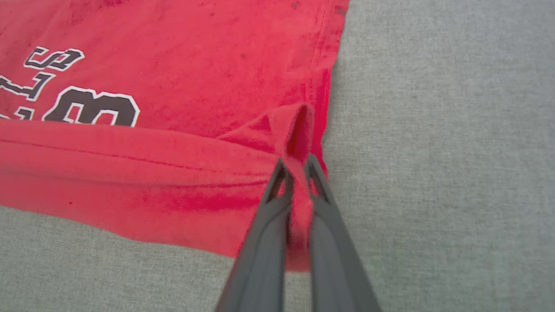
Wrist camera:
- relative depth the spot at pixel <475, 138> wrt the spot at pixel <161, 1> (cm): -9
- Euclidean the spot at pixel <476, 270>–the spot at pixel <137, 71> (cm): 26
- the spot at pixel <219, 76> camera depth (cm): 20
